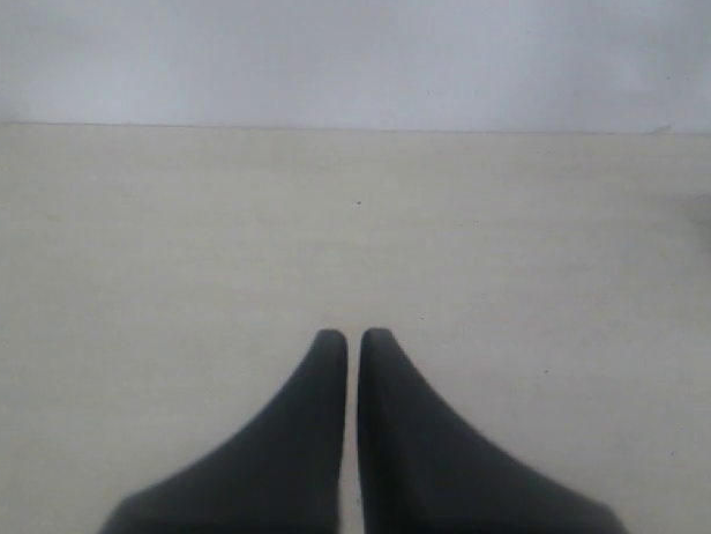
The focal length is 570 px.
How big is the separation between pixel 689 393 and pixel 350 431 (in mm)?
315

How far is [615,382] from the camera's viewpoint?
1.171ft

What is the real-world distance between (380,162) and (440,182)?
7.2 centimetres

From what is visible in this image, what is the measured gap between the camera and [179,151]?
60.3 centimetres

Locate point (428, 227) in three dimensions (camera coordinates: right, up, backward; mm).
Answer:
(64, 35, -493)

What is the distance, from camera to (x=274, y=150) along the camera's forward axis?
0.612 metres

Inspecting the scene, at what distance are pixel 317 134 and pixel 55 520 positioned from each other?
0.468 metres

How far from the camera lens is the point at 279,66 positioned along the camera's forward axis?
61.7cm

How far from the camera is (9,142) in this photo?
615 millimetres

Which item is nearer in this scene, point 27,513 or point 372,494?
point 372,494

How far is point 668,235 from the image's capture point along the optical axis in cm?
49.2

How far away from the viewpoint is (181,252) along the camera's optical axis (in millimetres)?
458

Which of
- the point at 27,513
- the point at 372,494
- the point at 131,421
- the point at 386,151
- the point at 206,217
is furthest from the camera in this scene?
the point at 386,151

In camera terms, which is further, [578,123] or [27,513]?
[578,123]

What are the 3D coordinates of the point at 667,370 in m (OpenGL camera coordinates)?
(0.198, -0.065, -0.366)

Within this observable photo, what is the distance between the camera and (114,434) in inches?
12.64

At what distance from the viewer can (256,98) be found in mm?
641

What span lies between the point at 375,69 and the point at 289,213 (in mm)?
218

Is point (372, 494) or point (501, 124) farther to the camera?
point (501, 124)

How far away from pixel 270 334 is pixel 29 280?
0.193 m

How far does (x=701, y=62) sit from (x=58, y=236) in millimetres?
668

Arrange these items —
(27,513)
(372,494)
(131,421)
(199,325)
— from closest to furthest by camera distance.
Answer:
(372,494) < (27,513) < (131,421) < (199,325)

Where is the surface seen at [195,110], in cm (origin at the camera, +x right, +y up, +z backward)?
(-18.4, 18.1, -65.1)
